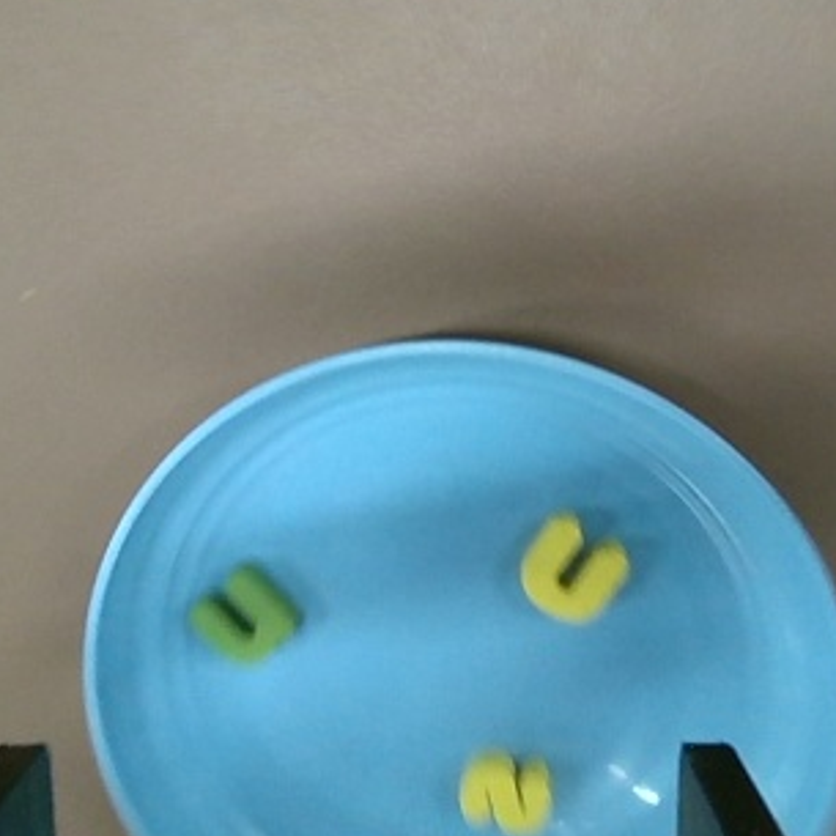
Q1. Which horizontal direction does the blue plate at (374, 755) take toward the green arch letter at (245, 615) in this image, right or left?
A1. left

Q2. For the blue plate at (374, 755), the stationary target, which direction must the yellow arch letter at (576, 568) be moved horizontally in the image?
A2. left

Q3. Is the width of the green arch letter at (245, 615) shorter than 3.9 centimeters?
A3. yes

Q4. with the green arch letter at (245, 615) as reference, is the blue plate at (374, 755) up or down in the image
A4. down

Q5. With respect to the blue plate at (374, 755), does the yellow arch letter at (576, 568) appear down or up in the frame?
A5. up

